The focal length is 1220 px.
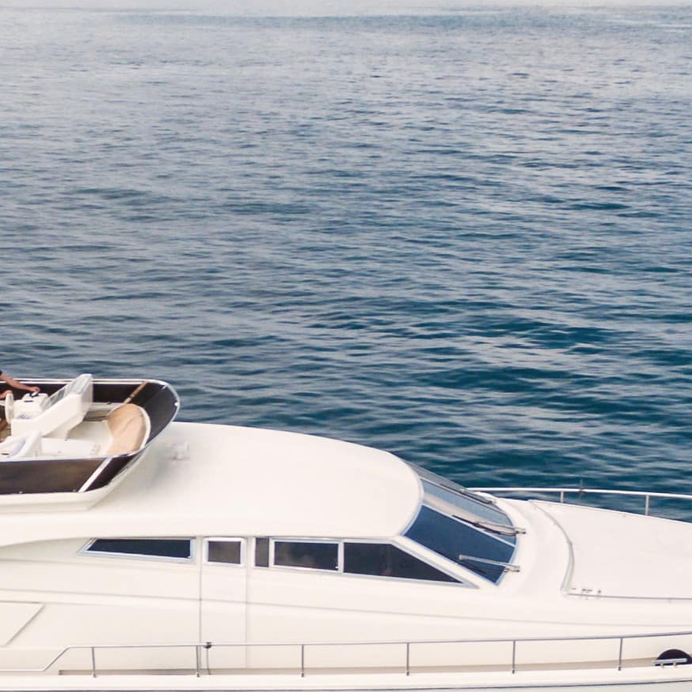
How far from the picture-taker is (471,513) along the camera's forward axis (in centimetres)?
1177

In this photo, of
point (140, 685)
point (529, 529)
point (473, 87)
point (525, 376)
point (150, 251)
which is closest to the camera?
point (140, 685)

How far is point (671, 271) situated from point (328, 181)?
17117mm

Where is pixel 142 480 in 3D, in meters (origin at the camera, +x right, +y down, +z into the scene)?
(-1.86, 1.22, 11.07)

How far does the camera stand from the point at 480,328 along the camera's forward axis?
89.3ft

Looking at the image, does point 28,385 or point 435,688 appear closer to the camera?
point 435,688

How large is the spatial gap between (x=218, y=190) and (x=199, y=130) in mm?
16135

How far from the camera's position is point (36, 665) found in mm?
10297

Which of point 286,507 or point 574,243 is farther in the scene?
point 574,243

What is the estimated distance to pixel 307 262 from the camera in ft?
112

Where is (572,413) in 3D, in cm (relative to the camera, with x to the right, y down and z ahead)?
(399, 120, 2170)

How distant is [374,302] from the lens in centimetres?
2971

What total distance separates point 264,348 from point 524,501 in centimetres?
1290

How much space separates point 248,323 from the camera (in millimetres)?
27906

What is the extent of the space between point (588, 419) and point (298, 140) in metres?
37.0

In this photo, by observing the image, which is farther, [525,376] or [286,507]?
[525,376]

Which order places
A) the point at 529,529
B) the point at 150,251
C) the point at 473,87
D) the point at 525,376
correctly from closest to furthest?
the point at 529,529, the point at 525,376, the point at 150,251, the point at 473,87

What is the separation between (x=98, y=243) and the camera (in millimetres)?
36534

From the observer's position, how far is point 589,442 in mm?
20263

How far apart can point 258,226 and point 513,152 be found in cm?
1734

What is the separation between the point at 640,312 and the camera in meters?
28.6

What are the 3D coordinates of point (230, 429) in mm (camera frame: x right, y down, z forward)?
(-1182, 855, 12451)

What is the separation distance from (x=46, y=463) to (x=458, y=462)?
10040 millimetres
